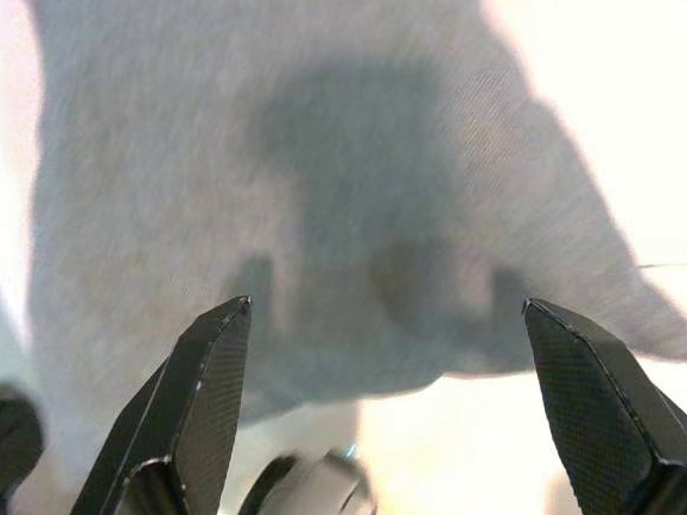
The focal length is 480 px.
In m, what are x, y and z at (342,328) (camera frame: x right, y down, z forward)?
(-0.001, 0.023, 0.160)

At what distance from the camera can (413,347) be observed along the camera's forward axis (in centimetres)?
16.0

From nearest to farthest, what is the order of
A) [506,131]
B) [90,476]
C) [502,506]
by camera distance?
[90,476]
[506,131]
[502,506]

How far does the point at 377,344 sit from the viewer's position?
16.1cm

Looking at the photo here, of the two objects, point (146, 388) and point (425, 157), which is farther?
point (425, 157)

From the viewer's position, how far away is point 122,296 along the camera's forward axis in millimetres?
170

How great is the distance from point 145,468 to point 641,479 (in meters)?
0.070

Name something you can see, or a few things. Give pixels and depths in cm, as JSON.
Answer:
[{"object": "pillow", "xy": [325, 151], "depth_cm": 15.4}]

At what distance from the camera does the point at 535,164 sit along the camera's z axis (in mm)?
146

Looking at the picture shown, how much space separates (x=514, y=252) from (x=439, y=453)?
47.6cm

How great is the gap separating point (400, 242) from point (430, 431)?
47.1 cm

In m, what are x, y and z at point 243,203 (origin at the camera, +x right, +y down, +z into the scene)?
(-0.033, -0.018, 0.161)

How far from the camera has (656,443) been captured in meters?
0.069

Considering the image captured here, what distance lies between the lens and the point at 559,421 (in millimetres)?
93

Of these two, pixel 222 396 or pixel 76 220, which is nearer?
pixel 222 396

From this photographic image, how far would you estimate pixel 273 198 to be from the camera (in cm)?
15.9

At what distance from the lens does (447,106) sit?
0.147m
